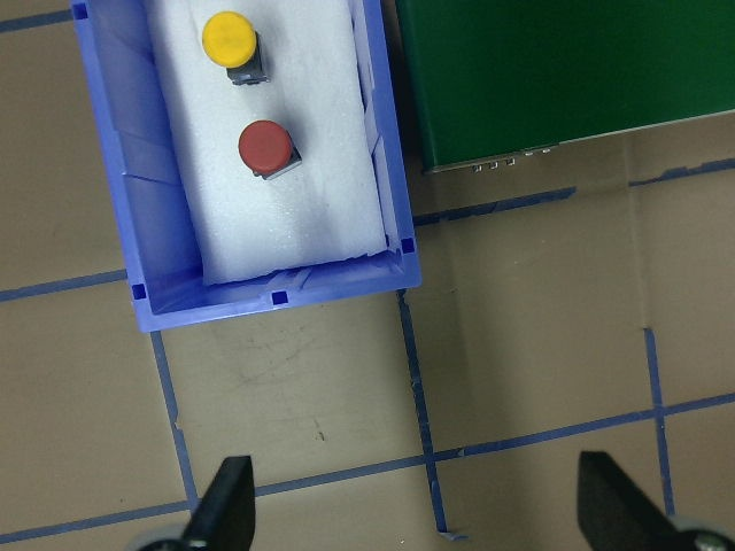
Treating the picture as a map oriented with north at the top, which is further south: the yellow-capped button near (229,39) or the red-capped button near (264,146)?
the red-capped button
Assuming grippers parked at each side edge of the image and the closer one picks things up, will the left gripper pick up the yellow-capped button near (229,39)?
yes
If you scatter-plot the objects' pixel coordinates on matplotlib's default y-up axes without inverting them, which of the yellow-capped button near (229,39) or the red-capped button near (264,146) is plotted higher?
the red-capped button
